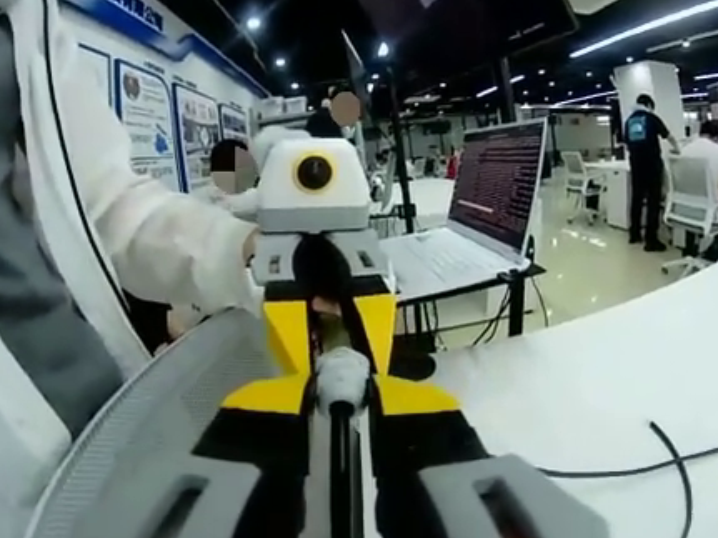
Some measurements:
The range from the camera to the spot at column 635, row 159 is 248.7 cm.
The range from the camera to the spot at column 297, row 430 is 7.9 cm.
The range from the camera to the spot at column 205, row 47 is 262.8 cm.
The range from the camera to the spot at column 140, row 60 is 172.1 cm.
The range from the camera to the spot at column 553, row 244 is 337.6 cm.
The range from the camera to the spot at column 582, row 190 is 373.2 cm.
